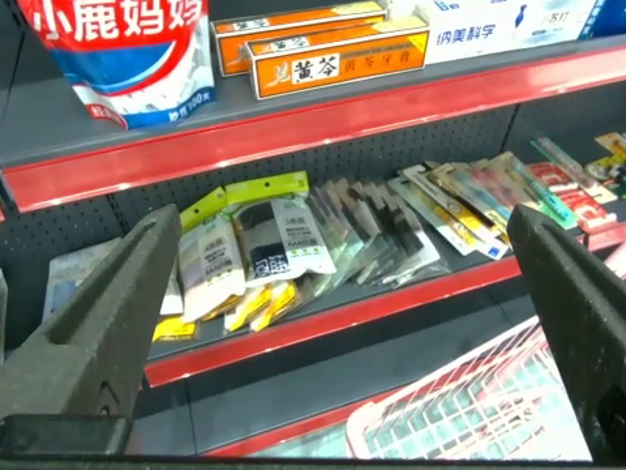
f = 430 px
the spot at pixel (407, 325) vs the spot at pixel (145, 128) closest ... spot at pixel (145, 128)
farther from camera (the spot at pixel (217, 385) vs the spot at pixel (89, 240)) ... spot at pixel (217, 385)
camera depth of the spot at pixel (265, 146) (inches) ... 16.1
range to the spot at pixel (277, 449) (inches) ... 39.4
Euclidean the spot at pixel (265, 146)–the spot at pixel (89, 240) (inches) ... 20.8
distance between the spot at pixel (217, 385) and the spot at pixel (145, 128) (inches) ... 30.4
